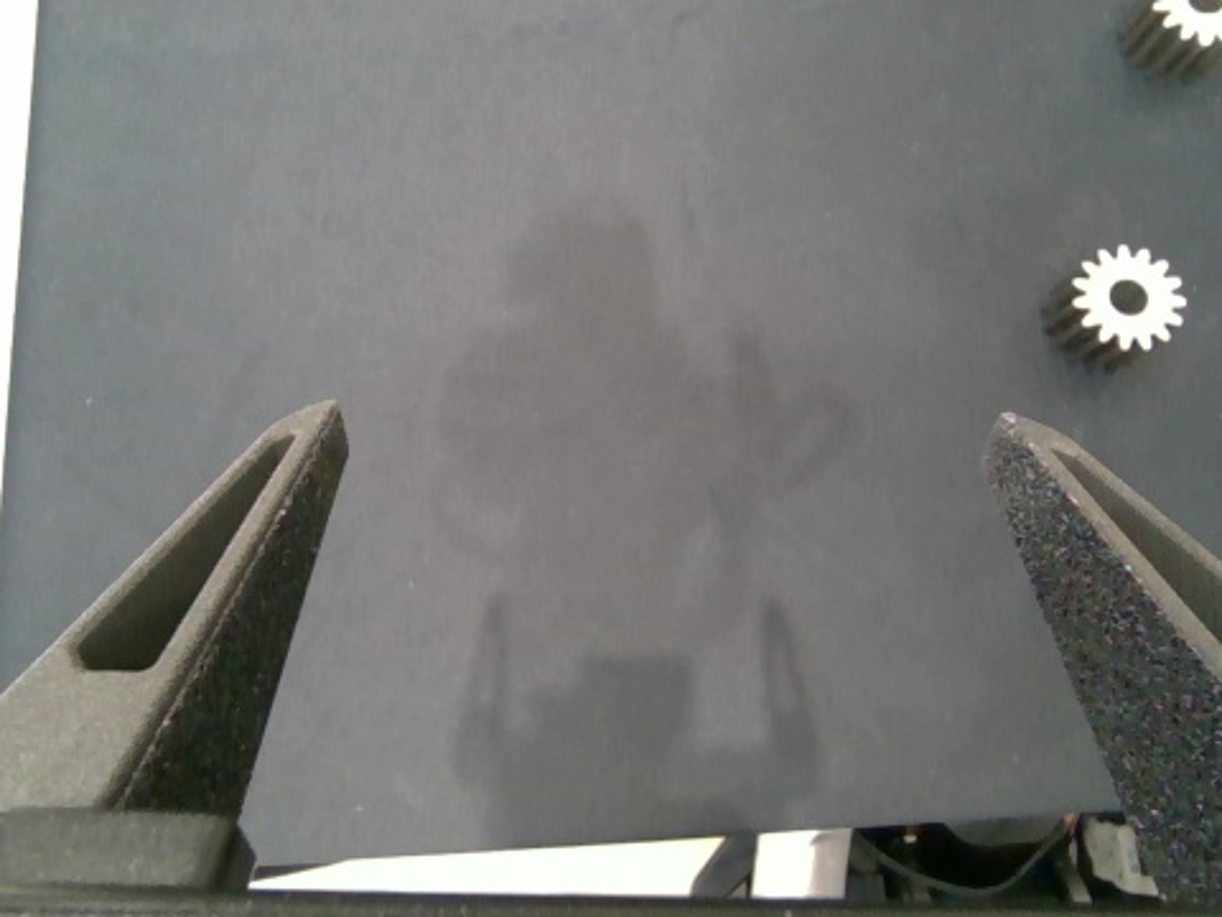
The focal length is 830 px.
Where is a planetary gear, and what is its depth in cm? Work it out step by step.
Pixel: (1116, 304)
Opposite edges: (1083, 274), (1151, 342)
Size in the image = sqrt((1151 - 1083)**2 + (342 - 274)**2) = 96 px
Real size ~ 3.6 cm
Distance = focal length * real size / size in the image = 830 * 3.6 / 96 = 31.1 cm
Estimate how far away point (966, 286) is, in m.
0.342
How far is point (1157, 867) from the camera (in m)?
0.087
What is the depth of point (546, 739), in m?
0.315
